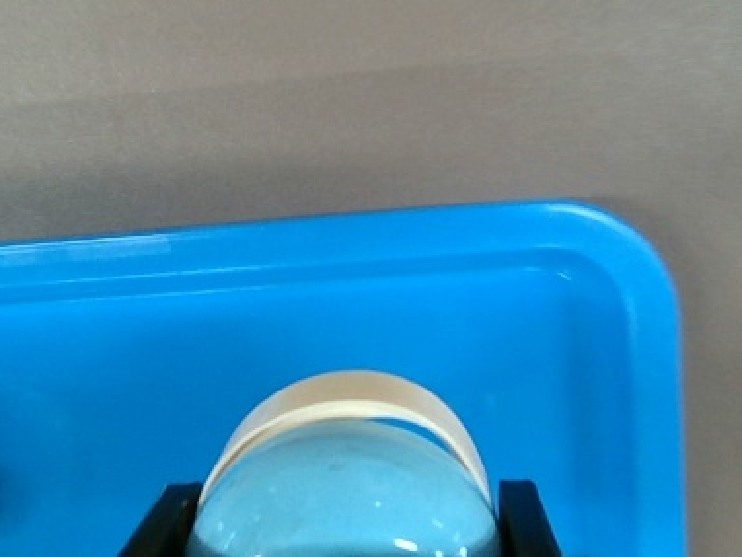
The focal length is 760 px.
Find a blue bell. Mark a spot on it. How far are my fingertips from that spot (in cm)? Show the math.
Where the fingertips would meet: pixel (348, 513), depth ~ 16.4 cm
Blue bell: pixel (345, 546), depth ~ 11.8 cm
Ahead = object depth - fingertip depth = 11.8 - 16.4 = -4.6 cm
Right of the fingertips ~ 0.3 cm
Down from the fingertips ~ -1.1 cm
Total distance = sqrt(ahead**2 + right**2 + down**2) = sqrt((-4.6)**2 + 0.3**2 + (-1.1)**2) = 4.7 cm
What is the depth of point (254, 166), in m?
0.248
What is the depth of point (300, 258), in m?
0.217
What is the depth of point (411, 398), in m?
0.147
